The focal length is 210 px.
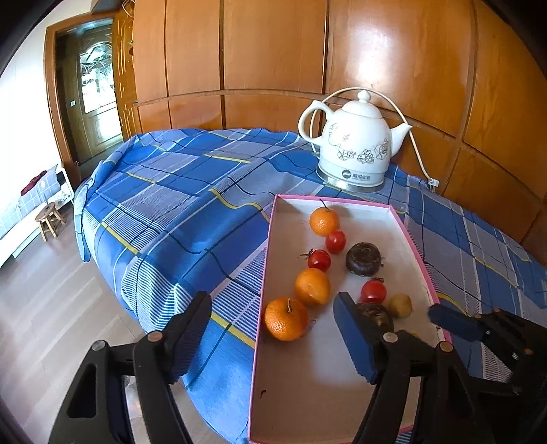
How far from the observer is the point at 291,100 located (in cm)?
52.9

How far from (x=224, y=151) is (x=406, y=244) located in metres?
0.489

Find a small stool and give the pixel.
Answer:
(50, 219)

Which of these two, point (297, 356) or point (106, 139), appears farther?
point (106, 139)

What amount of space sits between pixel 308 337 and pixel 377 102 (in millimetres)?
546

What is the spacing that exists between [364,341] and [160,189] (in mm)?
437

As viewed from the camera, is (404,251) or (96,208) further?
(96,208)

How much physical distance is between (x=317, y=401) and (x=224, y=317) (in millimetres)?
117

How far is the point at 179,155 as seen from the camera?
526 millimetres

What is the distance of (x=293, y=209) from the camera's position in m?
0.310

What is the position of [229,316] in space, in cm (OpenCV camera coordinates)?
(-4.1, 7.6, 19.2)

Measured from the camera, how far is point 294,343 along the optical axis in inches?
6.78

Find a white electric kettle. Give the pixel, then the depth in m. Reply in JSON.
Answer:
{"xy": [356, 150], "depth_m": 0.330}

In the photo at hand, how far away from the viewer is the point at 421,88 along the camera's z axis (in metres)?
0.309

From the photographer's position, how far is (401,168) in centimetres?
47.2

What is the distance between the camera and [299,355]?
6.45 inches

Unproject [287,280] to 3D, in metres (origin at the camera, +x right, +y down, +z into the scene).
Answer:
(0.016, 0.047, 0.224)

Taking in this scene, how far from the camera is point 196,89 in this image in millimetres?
652

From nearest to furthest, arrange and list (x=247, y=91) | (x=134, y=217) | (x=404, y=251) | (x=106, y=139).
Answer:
(x=404, y=251)
(x=134, y=217)
(x=247, y=91)
(x=106, y=139)

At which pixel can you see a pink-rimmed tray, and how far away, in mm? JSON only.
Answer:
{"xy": [270, 239], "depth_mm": 242}
